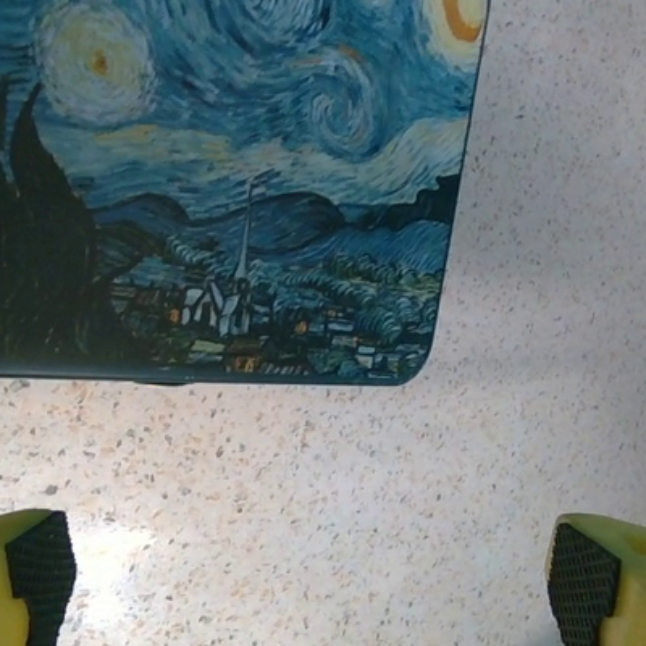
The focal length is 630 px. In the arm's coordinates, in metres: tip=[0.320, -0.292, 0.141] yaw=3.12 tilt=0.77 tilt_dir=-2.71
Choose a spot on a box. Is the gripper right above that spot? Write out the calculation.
Box: at (136, 136)
Spot straight below the gripper: (29, 374)
Offset right in the image ≈ 0.001 m
Offset up in the image ≈ 0.063 m
Image right, in the arm's axes = (cos(yaw), sin(yaw)) = (cos(3.12), sin(3.12)) = (-1.000, 0.022)
Image up, in the arm's axes = (-sin(yaw), cos(yaw)) = (-0.022, -1.000)
Move = offset right * image right + offset up * image up = 0.001 * (-1.000, 0.022) + 0.063 * (-0.022, -1.000) = (-0.002, -0.063) m
Target = tip + move = (0.320, -0.292) + (-0.002, -0.063) = (0.318, -0.355) m
Distance to move = sqrt((-0.002)^2 + (-0.063)^2) = 0.063 m
Lined up (within 0.02 m)? 0.063 >= 0.02, so no
